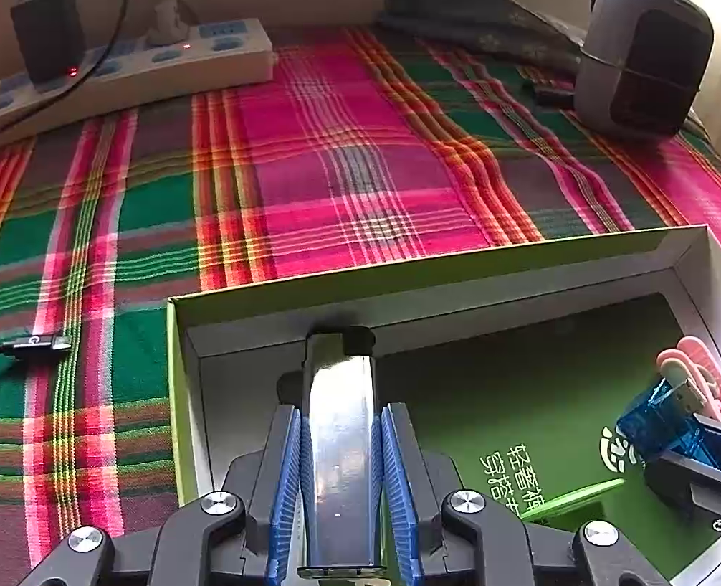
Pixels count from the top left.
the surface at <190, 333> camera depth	0.130 m
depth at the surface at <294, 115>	0.246 m
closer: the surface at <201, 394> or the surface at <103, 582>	The surface at <103, 582>
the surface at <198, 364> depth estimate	0.139 m
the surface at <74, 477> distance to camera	0.112 m
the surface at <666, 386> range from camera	0.131 m
